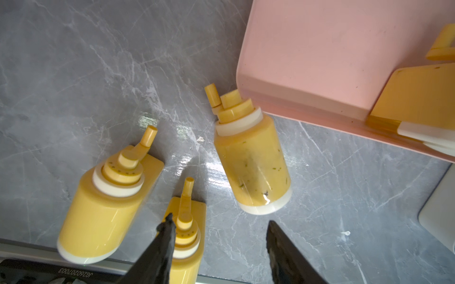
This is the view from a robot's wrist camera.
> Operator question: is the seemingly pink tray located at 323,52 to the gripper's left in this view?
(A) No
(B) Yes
(A) No
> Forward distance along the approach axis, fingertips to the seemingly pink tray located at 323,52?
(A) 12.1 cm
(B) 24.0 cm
(A) 12.1 cm
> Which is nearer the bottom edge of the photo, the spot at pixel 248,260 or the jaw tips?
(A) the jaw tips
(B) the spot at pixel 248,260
(B) the spot at pixel 248,260
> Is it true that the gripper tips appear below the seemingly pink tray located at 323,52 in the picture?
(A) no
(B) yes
(B) yes
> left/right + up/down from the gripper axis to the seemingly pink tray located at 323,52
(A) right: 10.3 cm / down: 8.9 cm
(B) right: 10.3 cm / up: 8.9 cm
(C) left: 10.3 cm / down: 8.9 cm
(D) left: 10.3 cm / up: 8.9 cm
(B) right: 10.3 cm / up: 8.9 cm
